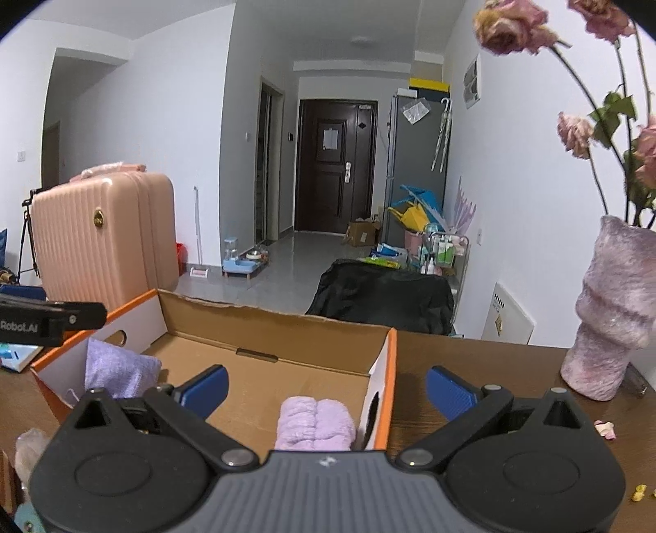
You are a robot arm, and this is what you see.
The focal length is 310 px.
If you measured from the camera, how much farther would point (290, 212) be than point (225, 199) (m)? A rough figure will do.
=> 1.9
